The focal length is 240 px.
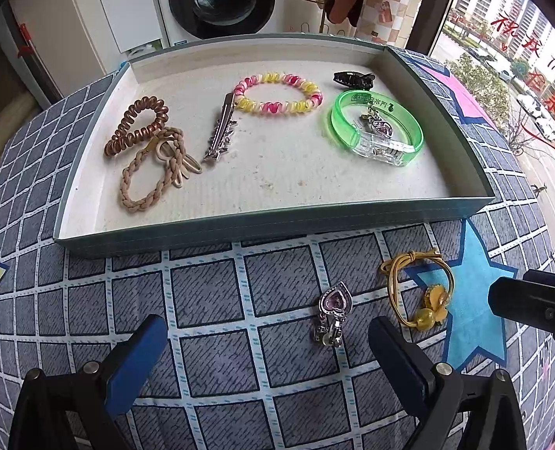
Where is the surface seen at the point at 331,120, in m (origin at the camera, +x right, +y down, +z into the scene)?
(0.043, -0.083, 0.174)

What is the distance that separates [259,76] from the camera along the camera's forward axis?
18.8 cm

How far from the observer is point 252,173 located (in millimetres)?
150

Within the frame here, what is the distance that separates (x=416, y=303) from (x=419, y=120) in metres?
0.171

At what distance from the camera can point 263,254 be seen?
5.23 inches

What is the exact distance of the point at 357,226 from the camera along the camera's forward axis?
0.447ft

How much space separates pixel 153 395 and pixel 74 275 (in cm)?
9.8

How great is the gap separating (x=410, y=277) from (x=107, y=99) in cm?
27.5

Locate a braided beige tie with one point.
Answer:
[155, 172]

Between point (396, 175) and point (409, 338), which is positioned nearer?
point (409, 338)

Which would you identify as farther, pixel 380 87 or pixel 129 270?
pixel 380 87

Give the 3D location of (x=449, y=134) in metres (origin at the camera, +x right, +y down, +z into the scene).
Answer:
(0.147, -0.081, 0.157)

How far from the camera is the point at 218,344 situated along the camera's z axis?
11.1cm

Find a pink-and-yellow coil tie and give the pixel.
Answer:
(277, 94)

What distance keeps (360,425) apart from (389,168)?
16.9cm

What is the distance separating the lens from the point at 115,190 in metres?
0.145

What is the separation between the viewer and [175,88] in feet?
0.637

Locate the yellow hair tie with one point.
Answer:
(418, 289)

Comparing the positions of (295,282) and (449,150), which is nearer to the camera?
(295,282)

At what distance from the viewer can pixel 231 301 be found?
0.121 m

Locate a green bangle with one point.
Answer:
(343, 125)

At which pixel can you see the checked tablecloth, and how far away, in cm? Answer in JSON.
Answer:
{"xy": [205, 293], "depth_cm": 12.1}

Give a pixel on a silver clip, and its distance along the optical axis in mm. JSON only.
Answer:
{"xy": [221, 131], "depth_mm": 155}
